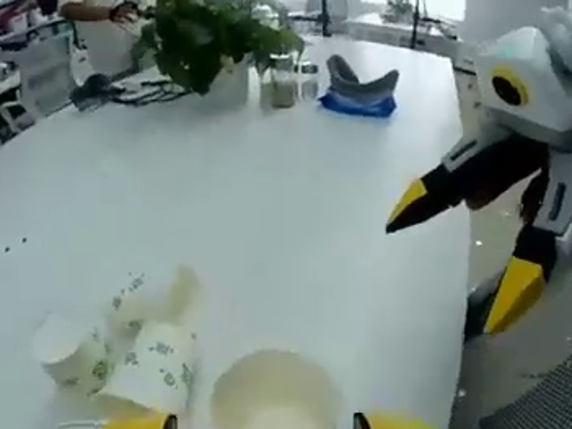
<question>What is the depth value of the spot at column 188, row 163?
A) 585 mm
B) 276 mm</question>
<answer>A)</answer>
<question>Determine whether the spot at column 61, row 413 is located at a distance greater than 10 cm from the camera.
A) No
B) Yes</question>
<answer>B)</answer>
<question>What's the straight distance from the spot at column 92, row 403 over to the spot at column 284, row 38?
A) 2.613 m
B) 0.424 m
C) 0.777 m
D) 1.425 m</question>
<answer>C)</answer>
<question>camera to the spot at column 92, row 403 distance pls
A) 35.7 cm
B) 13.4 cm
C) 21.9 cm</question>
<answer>C)</answer>
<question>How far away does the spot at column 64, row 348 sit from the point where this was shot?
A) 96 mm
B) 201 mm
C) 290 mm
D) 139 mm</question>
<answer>B)</answer>
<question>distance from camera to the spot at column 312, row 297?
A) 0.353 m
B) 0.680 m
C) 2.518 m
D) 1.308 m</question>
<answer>A)</answer>
